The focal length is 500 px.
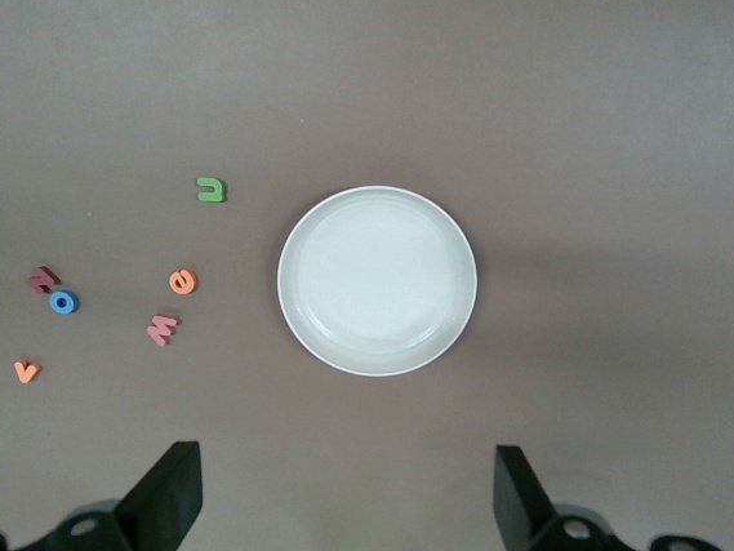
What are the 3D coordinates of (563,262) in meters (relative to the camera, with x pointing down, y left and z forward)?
(-0.013, -0.203, 0.508)

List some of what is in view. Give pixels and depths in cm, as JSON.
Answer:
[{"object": "beige plate", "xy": [378, 281], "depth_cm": 51.6}]

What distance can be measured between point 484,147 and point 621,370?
28.9 cm

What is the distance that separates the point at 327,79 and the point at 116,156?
0.726 feet

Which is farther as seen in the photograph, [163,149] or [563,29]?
[163,149]

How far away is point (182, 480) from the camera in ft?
0.454

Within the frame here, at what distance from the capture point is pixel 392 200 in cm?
48.5

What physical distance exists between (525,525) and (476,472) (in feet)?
1.674

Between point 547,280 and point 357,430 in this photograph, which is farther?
point 357,430

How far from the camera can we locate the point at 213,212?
1.669 ft

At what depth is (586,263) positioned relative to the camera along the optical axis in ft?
1.662

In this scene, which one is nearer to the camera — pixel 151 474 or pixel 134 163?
pixel 151 474

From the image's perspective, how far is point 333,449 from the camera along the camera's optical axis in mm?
584

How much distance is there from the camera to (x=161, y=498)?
12.5 cm

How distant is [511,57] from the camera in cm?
45.5

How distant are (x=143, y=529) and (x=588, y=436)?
557 mm

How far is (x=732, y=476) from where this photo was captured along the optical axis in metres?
0.570

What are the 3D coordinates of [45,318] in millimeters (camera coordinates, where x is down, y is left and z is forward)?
(46, 348, 550)
